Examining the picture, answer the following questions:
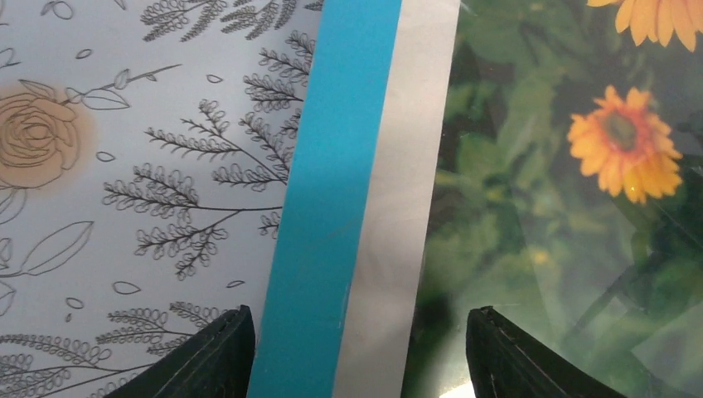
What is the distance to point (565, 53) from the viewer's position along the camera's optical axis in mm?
121

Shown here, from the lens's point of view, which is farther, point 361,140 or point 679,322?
point 679,322

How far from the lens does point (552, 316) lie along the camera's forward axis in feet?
0.37

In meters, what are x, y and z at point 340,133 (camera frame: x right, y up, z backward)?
(-0.003, 0.016, -0.091)

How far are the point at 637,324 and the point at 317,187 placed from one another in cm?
11.6

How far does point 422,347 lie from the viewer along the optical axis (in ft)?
0.35

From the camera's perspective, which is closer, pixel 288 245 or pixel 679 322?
pixel 288 245

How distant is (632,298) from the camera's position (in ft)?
0.39

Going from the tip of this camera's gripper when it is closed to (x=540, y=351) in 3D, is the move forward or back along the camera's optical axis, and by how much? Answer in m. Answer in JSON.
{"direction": "back", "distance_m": 0.029}

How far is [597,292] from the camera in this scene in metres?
0.12

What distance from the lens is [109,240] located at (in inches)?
3.87

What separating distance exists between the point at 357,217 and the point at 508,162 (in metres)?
0.06

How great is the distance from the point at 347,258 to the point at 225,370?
0.04 metres

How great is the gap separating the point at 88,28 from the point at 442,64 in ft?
0.34

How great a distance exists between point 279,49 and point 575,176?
0.10 metres

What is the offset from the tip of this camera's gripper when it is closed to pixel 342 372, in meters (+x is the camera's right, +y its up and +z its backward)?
(-0.005, -0.016, -0.008)

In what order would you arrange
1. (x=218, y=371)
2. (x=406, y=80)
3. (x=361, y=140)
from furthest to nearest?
(x=406, y=80) > (x=361, y=140) > (x=218, y=371)

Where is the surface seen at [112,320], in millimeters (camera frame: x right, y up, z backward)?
(-66, -33, -97)

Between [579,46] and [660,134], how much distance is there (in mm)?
43

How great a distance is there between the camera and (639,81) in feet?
0.41

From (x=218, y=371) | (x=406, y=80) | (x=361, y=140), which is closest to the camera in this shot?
(x=218, y=371)

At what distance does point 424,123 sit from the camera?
0.11 m

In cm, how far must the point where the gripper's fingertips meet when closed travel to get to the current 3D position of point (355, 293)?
1.2

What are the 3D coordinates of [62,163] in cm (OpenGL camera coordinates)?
(-8.0, 0.9, -9.8)

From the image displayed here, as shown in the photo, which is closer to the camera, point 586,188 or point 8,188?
point 8,188

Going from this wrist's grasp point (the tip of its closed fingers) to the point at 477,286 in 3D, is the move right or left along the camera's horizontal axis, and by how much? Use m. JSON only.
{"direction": "right", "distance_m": 0.037}

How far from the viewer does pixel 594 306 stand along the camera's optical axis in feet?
0.38
